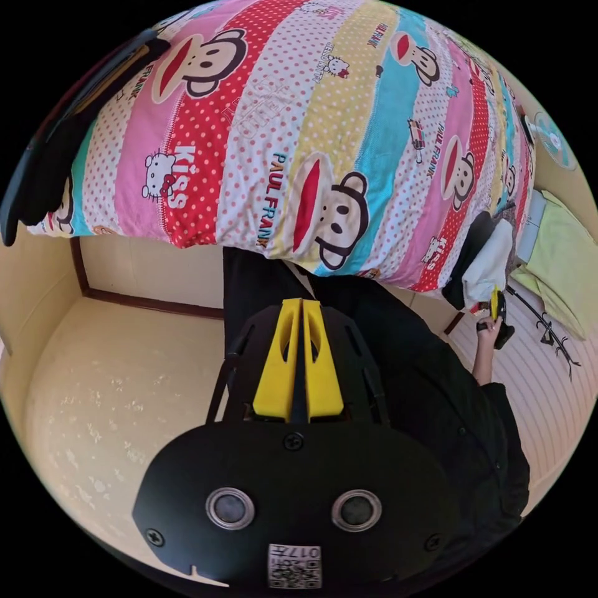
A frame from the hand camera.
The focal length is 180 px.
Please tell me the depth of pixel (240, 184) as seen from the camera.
241mm from the camera.
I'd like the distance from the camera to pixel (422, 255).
414mm or so.
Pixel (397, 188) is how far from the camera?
Estimated at 305mm.
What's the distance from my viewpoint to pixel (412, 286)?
The depth is 486mm.
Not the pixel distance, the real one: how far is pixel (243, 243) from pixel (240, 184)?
Best guess: 112mm.
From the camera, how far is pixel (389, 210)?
It's about 328mm away.
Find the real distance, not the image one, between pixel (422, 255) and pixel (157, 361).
About 1205mm.
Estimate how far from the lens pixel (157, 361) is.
About 702mm from the camera.
